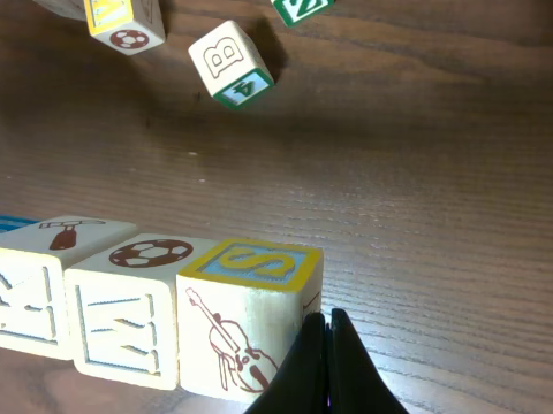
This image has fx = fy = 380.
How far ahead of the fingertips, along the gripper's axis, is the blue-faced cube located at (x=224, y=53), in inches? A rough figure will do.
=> Approx. 5 in
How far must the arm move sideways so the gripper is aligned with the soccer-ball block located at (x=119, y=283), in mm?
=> Left: 50 mm
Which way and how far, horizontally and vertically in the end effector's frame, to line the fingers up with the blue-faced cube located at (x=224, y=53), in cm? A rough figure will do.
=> Left: 5 cm and up: 6 cm
